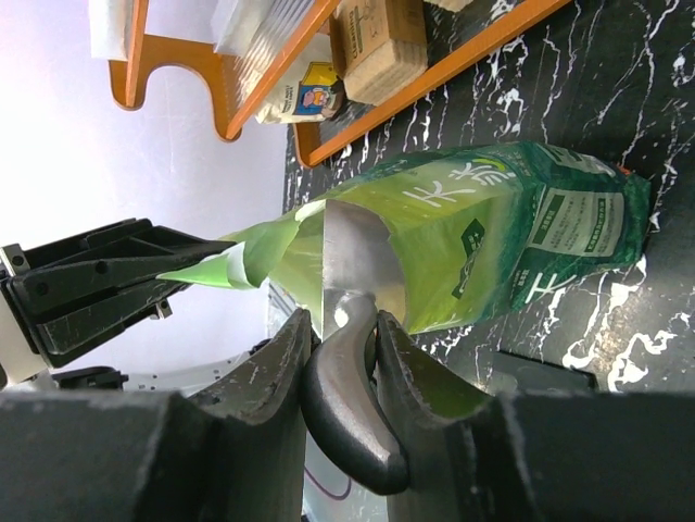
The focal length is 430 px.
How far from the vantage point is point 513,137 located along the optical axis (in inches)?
15.76

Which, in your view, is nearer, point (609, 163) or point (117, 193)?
point (609, 163)

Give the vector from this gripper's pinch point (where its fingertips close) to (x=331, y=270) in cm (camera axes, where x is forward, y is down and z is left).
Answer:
(1.4, -1.8, 0.6)

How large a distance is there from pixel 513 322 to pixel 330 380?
366 mm

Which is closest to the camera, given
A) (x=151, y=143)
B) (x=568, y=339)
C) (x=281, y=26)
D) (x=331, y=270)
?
(x=331, y=270)

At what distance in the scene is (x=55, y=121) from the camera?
693 millimetres

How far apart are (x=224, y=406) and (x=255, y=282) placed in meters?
0.164

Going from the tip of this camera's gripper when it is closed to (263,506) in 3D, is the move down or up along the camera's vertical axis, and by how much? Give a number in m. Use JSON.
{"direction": "down", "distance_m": 0.019}

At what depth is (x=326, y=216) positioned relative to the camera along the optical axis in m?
0.175

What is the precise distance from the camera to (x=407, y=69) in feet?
1.470

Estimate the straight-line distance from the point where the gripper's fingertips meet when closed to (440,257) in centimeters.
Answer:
7.9

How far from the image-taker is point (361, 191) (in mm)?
213

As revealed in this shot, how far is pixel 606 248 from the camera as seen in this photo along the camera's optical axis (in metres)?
0.291

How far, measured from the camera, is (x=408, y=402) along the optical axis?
72 millimetres

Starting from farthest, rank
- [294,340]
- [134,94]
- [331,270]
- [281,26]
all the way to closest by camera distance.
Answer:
1. [134,94]
2. [281,26]
3. [331,270]
4. [294,340]

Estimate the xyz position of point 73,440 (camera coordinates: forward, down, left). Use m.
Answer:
(0.032, 0.013, 0.021)

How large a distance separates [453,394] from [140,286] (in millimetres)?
252

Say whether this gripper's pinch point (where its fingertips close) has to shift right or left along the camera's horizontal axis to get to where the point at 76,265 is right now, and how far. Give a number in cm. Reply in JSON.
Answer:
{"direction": "left", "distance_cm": 16.3}

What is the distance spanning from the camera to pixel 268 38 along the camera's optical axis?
48.9 centimetres

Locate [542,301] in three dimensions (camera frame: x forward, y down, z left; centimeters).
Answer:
(39.2, 3.3, -17.6)

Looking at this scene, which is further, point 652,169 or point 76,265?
point 652,169

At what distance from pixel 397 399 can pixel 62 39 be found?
0.824 metres

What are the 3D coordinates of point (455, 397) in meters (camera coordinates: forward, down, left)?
(0.074, 0.023, -0.018)

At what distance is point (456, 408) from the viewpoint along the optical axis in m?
0.069

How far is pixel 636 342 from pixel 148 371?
37.09 inches

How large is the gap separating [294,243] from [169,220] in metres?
0.708

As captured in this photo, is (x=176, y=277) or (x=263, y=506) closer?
(x=263, y=506)
